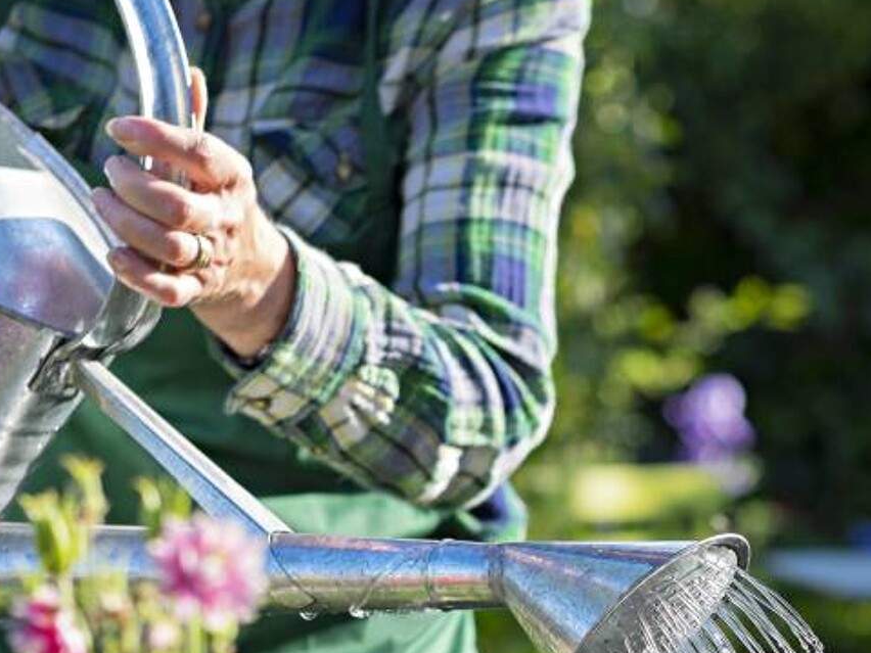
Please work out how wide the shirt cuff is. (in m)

0.09

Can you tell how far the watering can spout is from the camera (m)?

1.69

